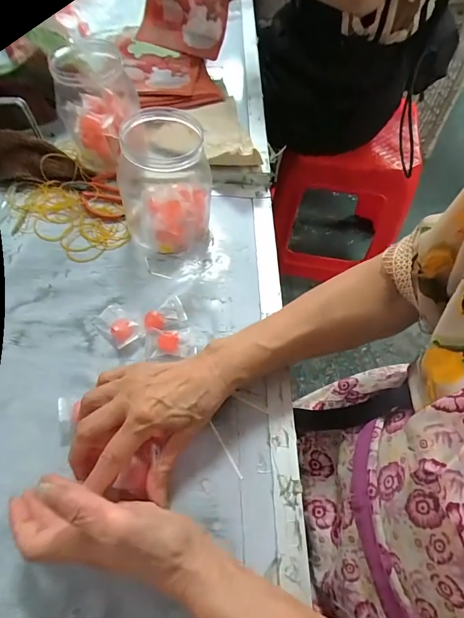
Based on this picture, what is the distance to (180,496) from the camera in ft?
1.049

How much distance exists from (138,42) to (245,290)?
0.523 m

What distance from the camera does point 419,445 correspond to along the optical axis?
0.799ft

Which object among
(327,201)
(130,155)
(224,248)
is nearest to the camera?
(130,155)

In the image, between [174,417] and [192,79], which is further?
[192,79]

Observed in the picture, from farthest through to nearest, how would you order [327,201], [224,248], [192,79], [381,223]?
[327,201], [381,223], [192,79], [224,248]

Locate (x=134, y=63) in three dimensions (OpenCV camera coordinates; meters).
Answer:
(-0.164, -0.412, 0.622)

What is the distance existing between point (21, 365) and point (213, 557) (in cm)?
26.6

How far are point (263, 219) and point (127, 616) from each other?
0.430 metres

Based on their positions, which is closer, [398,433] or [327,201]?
[398,433]

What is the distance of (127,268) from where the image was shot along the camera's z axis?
435 mm

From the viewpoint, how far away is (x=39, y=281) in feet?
1.390

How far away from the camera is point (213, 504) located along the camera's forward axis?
1.047 ft

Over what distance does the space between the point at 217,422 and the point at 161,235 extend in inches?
8.46

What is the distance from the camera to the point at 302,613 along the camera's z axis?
23.6cm

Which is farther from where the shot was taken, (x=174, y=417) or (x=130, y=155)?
(x=130, y=155)

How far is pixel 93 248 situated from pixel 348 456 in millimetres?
365

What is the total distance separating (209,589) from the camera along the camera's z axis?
0.228m

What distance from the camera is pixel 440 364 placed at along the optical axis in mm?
257

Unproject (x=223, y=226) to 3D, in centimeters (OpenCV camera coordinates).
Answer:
(-1.2, -10.8, 48.2)

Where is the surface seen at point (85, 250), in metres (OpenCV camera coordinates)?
(-0.176, -0.071, 0.444)

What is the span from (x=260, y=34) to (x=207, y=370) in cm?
72.3

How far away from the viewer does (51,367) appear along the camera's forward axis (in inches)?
14.95
